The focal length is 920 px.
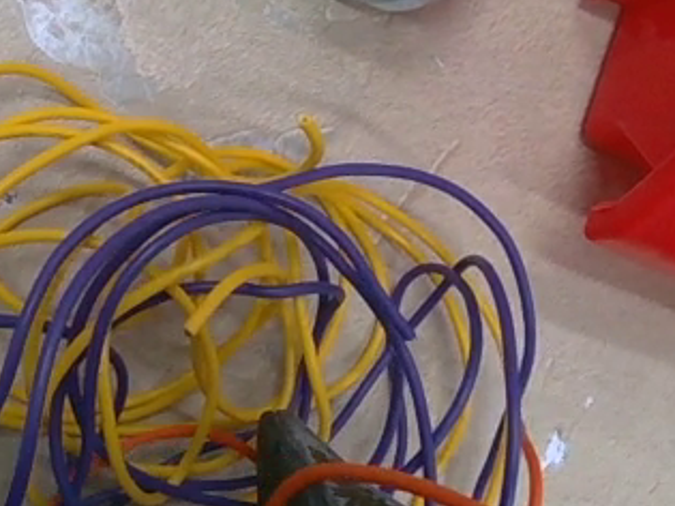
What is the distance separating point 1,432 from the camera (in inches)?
5.77

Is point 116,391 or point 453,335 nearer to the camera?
point 116,391

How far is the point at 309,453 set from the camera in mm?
121

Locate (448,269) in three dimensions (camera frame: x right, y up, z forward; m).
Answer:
(0.020, -0.003, 0.178)

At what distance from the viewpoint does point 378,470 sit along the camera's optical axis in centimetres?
13.7

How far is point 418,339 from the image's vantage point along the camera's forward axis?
18.0 cm

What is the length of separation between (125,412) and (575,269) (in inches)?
3.79

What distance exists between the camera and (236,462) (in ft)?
0.528

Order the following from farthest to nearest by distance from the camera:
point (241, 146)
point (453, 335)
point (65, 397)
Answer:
point (453, 335), point (241, 146), point (65, 397)

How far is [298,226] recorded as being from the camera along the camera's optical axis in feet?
0.497

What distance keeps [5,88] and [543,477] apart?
12.8 centimetres

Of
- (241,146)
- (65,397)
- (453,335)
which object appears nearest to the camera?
(65,397)

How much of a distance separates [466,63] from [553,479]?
84mm

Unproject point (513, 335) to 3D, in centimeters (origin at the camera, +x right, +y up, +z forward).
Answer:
(3.1, -1.5, 18.0)

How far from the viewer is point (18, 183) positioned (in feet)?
0.476

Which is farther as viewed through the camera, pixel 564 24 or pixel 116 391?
pixel 564 24

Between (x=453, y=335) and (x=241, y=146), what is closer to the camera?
(x=241, y=146)

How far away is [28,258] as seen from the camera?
0.487ft

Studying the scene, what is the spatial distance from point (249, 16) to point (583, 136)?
0.073 metres

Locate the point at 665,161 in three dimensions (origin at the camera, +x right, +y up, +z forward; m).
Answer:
(0.051, 0.014, 0.159)

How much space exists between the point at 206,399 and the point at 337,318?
0.096 ft

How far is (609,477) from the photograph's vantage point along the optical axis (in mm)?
201

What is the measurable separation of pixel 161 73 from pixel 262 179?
0.026 meters
